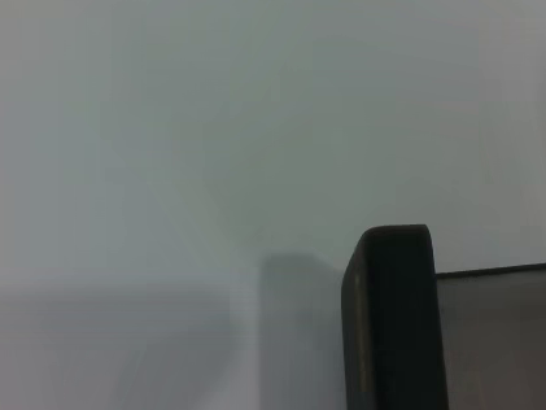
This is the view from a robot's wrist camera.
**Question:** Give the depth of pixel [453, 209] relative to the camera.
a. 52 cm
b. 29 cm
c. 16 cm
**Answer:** b. 29 cm

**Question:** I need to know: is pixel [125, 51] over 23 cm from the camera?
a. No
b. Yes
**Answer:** b. Yes

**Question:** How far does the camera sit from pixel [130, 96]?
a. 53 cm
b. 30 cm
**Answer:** b. 30 cm

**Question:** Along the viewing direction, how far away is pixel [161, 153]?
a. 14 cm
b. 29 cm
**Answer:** b. 29 cm

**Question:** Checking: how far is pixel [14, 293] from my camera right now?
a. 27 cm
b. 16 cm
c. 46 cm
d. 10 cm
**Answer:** a. 27 cm

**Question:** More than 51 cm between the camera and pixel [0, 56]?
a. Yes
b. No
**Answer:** b. No

